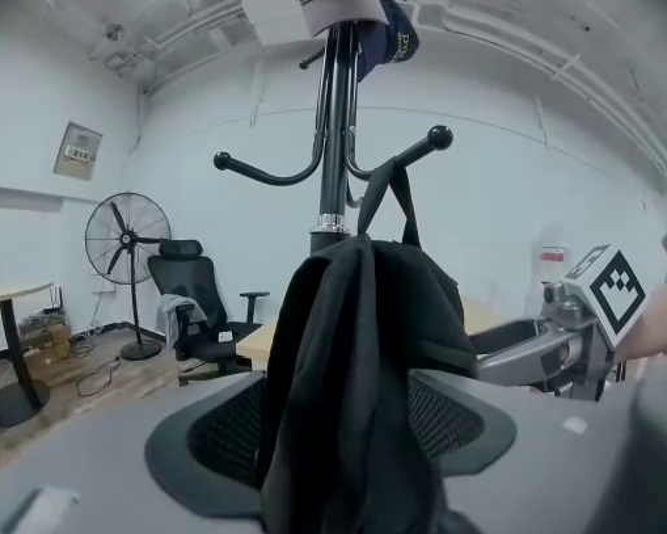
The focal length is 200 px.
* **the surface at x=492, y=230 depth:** 1.21 meters
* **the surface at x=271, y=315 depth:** 1.41 meters
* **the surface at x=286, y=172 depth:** 1.37 meters
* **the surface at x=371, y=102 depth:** 1.27 meters
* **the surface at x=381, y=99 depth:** 1.26 meters
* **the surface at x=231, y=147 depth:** 1.42 meters
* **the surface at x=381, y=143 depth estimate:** 1.28 meters
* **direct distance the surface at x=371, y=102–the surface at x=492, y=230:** 1.31 meters
